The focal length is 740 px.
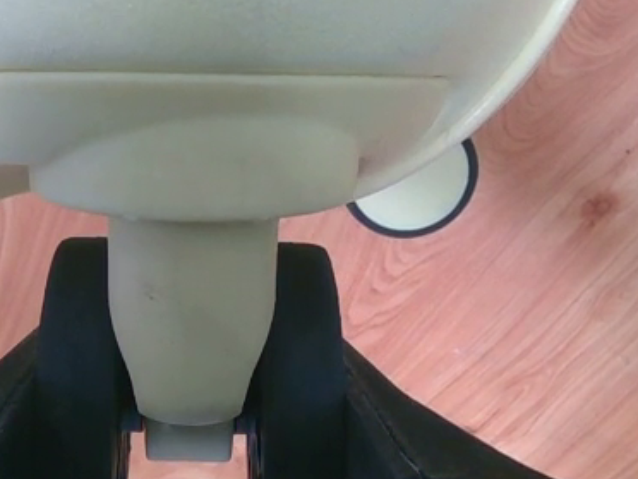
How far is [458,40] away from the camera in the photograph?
0.08 meters

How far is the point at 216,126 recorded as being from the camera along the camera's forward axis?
75 millimetres

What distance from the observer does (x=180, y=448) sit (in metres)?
0.11

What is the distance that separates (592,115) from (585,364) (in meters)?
0.12

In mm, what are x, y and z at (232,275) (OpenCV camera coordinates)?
(-11, 5, 94)

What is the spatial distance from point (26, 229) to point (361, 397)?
34.4cm

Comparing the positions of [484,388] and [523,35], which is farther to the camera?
[484,388]

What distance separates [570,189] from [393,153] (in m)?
0.28

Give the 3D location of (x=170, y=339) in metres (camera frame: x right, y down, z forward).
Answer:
(-0.020, 0.013, 0.097)

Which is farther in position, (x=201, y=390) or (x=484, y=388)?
(x=484, y=388)

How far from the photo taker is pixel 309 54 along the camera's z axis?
71 mm

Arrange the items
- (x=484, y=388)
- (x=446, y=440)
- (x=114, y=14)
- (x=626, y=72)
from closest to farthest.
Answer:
(x=114, y=14)
(x=446, y=440)
(x=626, y=72)
(x=484, y=388)

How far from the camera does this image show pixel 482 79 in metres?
0.08

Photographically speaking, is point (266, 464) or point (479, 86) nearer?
point (479, 86)

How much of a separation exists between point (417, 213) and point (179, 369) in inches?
8.31

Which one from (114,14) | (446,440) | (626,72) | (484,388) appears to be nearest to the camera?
(114,14)

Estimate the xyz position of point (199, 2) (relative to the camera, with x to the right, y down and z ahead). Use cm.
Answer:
(-1.1, -2.1, 6.5)

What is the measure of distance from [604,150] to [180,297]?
0.28 meters

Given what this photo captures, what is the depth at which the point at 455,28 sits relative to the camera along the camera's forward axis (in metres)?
0.07

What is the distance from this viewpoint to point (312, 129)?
0.08 meters

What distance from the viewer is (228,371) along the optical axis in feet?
0.34

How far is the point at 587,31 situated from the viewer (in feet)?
1.05

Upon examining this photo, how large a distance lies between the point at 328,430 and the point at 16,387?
4.5 cm
